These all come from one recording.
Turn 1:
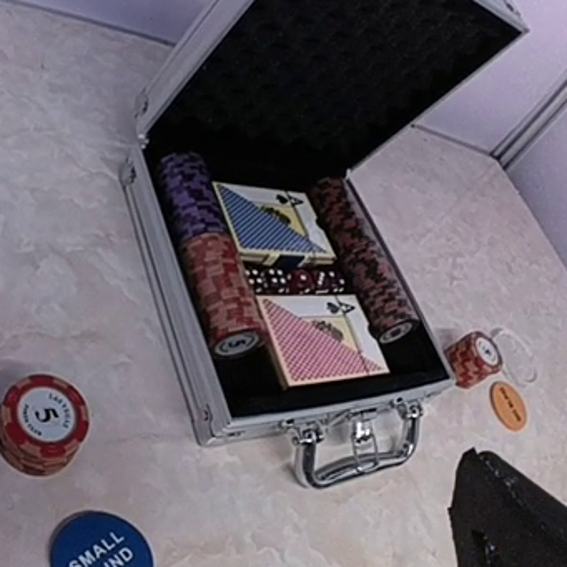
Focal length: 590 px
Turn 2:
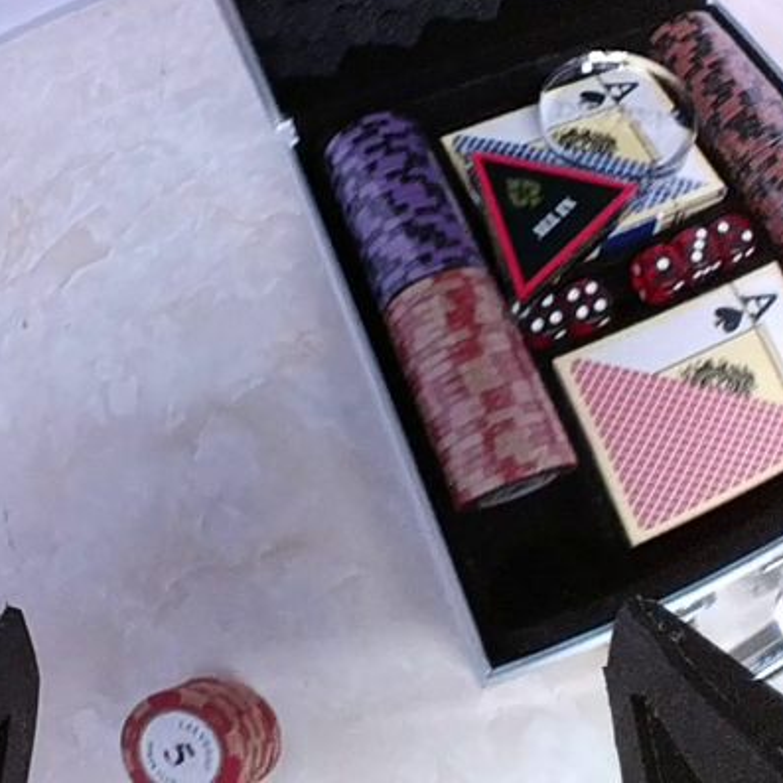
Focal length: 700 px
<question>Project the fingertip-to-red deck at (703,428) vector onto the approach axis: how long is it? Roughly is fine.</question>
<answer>9 cm</answer>
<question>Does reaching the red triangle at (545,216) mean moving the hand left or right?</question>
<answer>Right</answer>
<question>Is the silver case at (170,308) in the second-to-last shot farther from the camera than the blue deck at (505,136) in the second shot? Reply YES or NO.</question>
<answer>YES</answer>
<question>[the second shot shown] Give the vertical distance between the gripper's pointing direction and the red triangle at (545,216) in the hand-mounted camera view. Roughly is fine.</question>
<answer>Up by 2 cm</answer>
